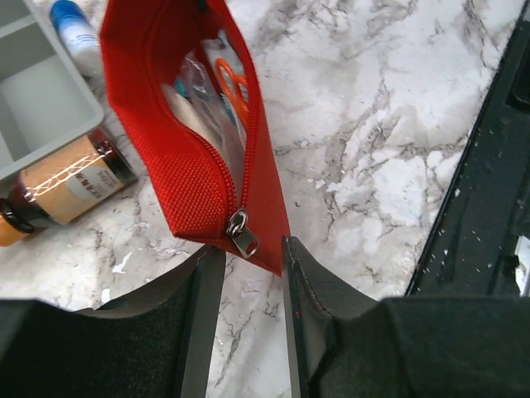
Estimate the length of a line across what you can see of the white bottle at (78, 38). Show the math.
Real span ≈ 3.0 cm
Edge pixels: (65, 46), (95, 29)
Span in pixels = √((95 - 65)² + (46 - 29)²) = 34 px
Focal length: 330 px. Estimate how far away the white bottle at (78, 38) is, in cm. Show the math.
Depth = focal length · real span / span in pixels = 330 · 3.0 / 34 = 29.1 cm
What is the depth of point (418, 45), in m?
0.298
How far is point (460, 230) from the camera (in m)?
0.223
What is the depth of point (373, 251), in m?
0.220
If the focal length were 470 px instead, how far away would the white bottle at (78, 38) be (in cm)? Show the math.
Depth = focal length · real span / span in pixels = 470 · 3.0 / 34 = 41.5 cm
